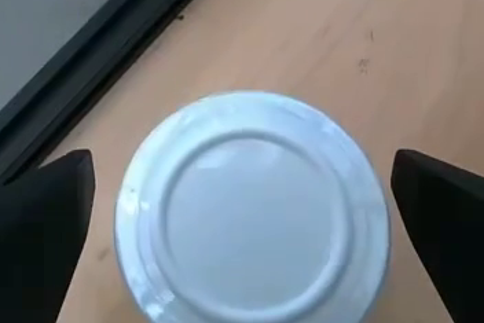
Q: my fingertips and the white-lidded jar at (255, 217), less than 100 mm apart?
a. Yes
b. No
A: a
